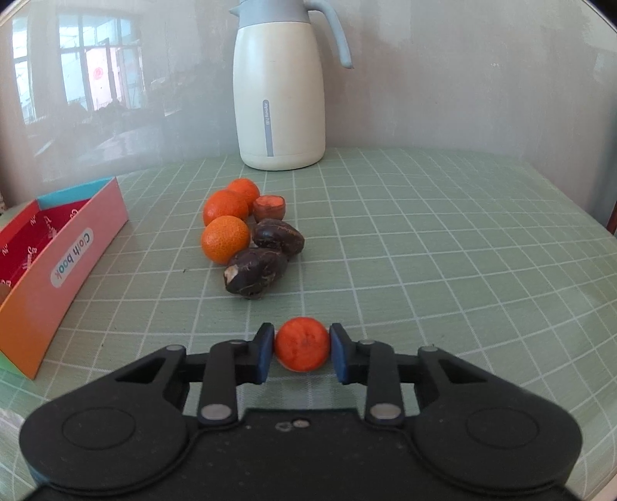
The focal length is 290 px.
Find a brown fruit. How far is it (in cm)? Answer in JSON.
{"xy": [273, 234], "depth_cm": 20.3}
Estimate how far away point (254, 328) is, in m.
0.174
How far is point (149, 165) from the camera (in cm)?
47.2
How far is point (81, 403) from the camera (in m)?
0.047
